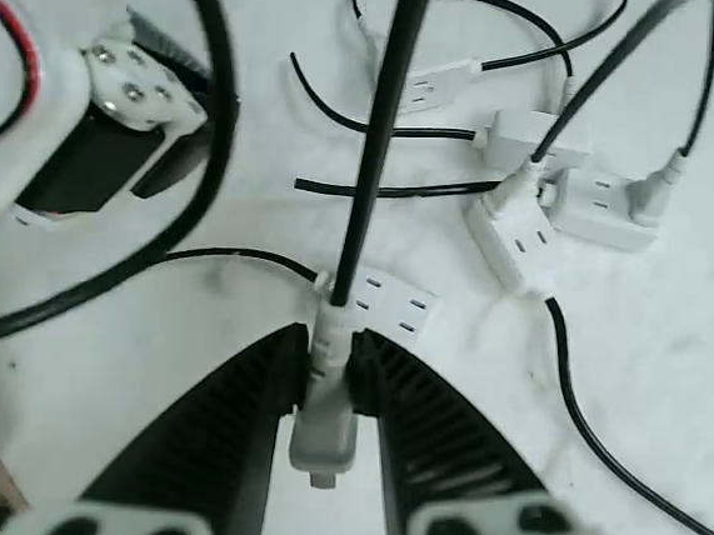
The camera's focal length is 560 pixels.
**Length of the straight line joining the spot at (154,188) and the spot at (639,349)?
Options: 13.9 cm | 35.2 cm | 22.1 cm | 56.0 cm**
22.1 cm

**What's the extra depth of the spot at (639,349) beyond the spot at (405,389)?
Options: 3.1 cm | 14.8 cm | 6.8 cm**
14.8 cm

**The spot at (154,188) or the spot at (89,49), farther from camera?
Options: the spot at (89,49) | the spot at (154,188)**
the spot at (154,188)

